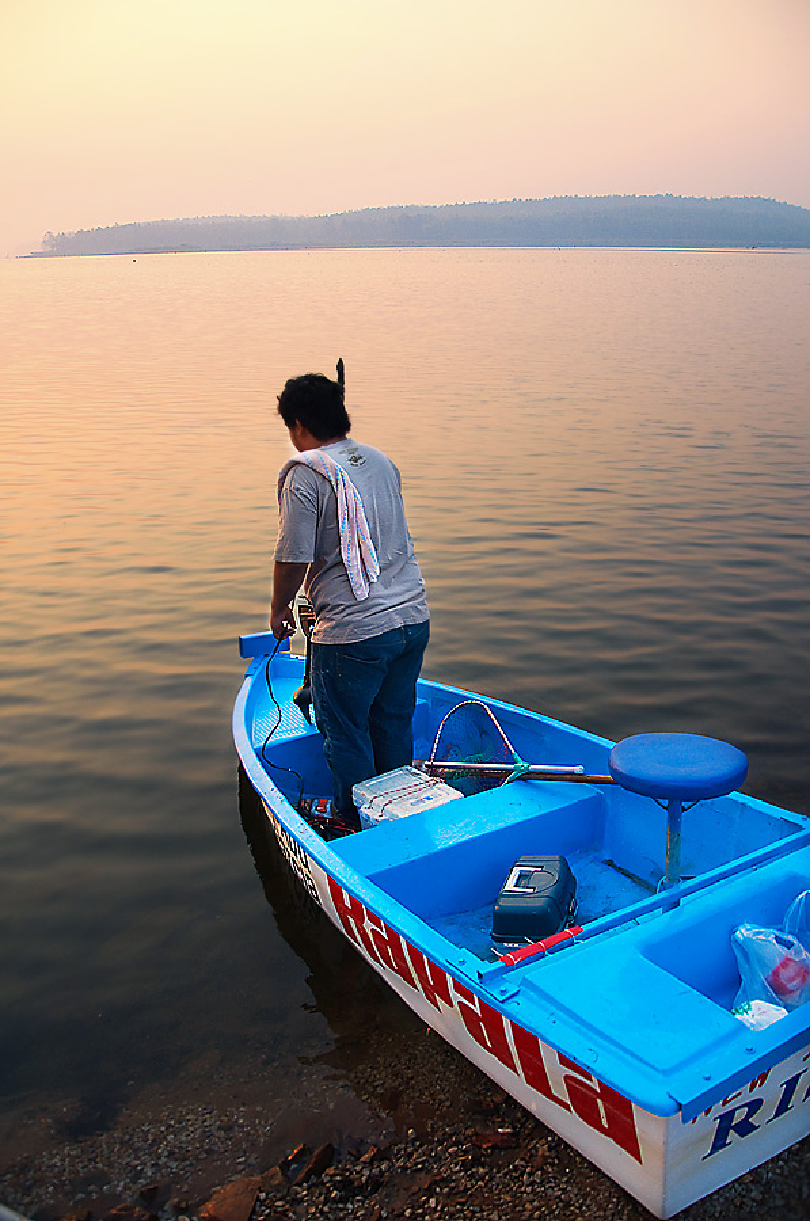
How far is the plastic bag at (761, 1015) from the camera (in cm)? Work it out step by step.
Edge pixels: (733, 1013), (788, 1013)
Actual span ≈ 20.7 cm
Span in pixels = 788 − 733 = 55 px
Focal length ≈ 1000 px
Depth = focal length × actual span ÷ span in pixels = 1000 × 20.7 ÷ 55 = 376.4 cm
